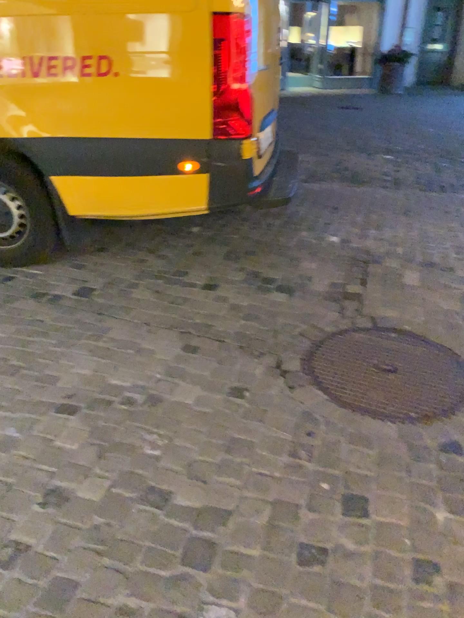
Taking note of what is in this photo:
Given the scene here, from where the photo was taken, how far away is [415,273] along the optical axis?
3131 millimetres

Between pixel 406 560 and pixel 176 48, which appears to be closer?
pixel 406 560

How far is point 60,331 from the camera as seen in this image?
2553mm

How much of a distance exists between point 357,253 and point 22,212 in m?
2.12

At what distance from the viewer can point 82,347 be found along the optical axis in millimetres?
2416

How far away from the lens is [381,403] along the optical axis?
6.78 ft

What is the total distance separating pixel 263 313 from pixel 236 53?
1.28 metres

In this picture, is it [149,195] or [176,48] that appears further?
[149,195]

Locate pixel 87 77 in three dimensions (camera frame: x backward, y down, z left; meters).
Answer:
(-2.60, -1.14, 0.73)

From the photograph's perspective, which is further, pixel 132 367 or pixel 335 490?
pixel 132 367

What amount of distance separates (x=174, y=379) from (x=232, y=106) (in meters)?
1.39

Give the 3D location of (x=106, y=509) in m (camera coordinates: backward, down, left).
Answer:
(-1.56, 0.63, 0.38)

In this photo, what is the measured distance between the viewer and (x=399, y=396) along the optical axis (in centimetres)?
211

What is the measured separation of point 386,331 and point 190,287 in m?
1.11

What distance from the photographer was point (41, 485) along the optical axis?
164 cm

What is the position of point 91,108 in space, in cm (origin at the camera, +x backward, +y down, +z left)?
(-267, -101, 72)

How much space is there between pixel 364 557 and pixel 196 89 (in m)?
2.17

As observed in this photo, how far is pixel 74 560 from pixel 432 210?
12.7 feet

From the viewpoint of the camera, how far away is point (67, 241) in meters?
3.31

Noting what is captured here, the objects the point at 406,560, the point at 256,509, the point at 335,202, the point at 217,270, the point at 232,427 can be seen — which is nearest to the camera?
the point at 406,560

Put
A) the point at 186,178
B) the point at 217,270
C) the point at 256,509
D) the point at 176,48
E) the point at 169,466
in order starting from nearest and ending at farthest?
the point at 256,509 → the point at 169,466 → the point at 176,48 → the point at 186,178 → the point at 217,270

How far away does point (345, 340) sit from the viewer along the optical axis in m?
2.49

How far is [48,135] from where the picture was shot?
2754 mm
